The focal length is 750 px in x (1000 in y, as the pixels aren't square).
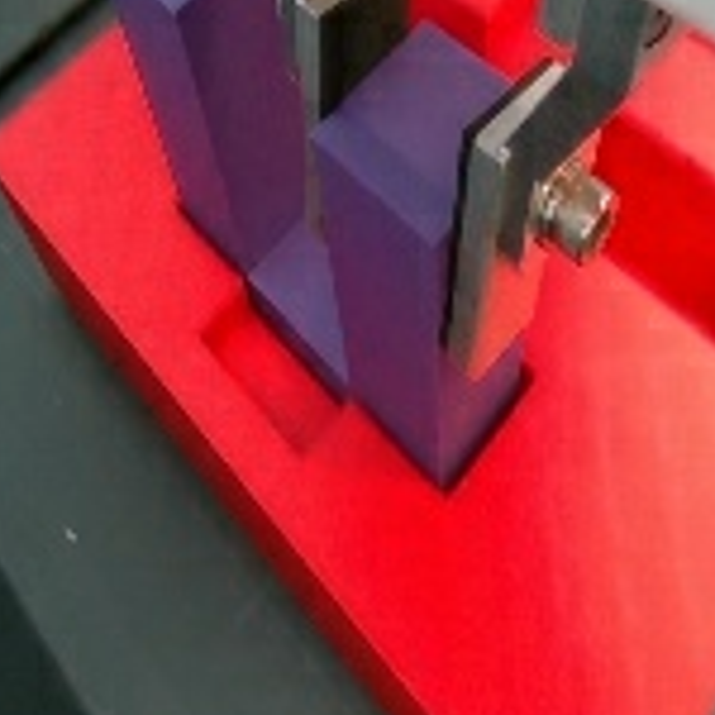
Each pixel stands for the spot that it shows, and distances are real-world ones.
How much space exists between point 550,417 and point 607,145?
0.258 ft

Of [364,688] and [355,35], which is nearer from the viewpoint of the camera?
[355,35]

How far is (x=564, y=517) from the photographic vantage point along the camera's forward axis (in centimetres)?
16.7

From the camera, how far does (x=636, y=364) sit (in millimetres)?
181

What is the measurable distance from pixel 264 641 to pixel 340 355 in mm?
71

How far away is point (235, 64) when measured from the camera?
6.97 inches

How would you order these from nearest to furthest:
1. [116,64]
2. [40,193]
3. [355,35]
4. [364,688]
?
1. [355,35]
2. [364,688]
3. [40,193]
4. [116,64]

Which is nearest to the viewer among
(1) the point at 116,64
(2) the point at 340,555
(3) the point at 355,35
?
(3) the point at 355,35

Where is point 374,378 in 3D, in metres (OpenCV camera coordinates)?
(0.004, 0.004, 0.171)

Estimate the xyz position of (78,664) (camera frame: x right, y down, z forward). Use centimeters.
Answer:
(-8.3, 6.9, 21.8)

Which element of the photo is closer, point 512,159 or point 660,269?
point 512,159

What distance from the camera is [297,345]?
0.670 ft

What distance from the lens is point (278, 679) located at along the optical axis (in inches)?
8.29

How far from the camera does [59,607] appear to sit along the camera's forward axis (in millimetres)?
227

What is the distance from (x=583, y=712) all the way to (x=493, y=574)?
28 mm

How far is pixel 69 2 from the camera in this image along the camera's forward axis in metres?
0.338

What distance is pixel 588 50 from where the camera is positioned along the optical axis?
0.107m

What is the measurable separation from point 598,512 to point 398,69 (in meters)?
0.085

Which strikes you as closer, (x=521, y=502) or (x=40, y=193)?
(x=521, y=502)

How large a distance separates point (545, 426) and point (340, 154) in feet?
0.246

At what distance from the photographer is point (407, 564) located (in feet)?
0.543

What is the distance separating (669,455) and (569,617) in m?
0.039

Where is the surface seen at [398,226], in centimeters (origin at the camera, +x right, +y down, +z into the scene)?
(0.7, -1.7, 12.9)
